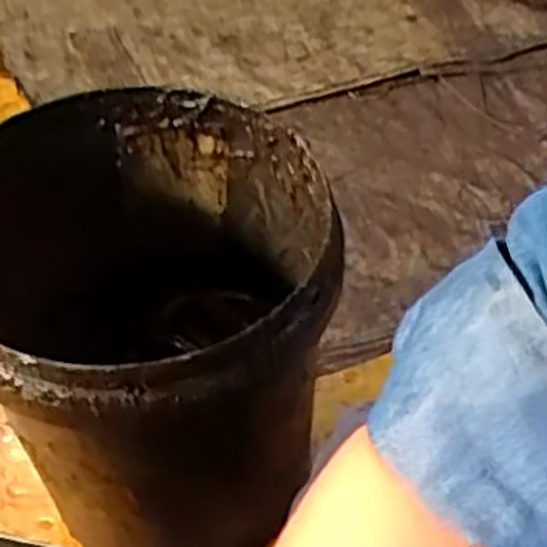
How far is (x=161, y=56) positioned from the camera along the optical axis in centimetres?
105.6

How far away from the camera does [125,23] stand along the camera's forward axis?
3.613 feet

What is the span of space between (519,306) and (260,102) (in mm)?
807

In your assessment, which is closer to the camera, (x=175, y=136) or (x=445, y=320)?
(x=445, y=320)

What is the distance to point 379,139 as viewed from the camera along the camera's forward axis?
1.02m

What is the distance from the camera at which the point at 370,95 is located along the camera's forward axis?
3.482 feet

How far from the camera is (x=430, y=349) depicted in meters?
0.29

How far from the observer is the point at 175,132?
2.275 ft

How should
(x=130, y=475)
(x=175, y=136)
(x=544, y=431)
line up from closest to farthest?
(x=544, y=431) → (x=130, y=475) → (x=175, y=136)

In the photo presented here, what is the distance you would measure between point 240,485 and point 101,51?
2.082 feet

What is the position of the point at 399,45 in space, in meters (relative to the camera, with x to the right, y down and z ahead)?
(0.161, -0.288, 1.108)

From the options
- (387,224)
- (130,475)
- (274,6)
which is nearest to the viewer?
(130,475)

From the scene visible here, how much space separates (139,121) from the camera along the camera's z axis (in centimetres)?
69.3

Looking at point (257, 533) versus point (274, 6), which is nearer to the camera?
point (257, 533)

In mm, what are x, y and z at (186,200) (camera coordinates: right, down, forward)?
(-72, -61, 743)

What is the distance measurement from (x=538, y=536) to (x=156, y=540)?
491 mm

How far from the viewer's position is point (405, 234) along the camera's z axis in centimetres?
95.7

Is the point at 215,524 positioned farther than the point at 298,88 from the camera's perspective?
No

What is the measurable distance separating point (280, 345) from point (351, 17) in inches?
26.44

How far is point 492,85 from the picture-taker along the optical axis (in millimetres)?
1104

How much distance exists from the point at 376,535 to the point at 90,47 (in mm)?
943

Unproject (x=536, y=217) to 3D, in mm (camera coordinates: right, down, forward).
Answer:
(89, -19, 288)

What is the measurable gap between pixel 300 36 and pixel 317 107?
10.5 centimetres
